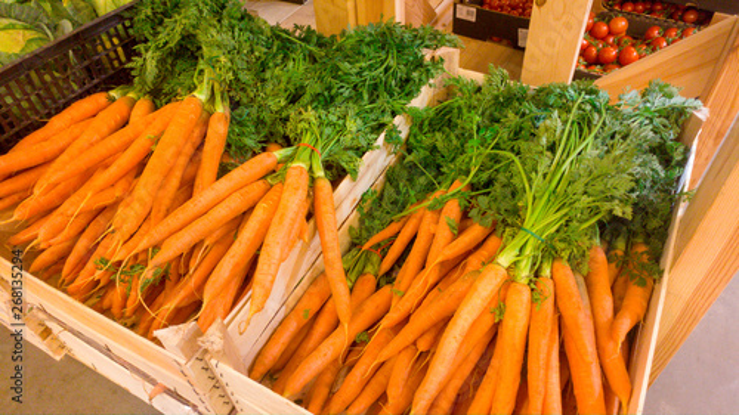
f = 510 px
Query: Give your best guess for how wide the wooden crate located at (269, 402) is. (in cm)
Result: 34.9 cm
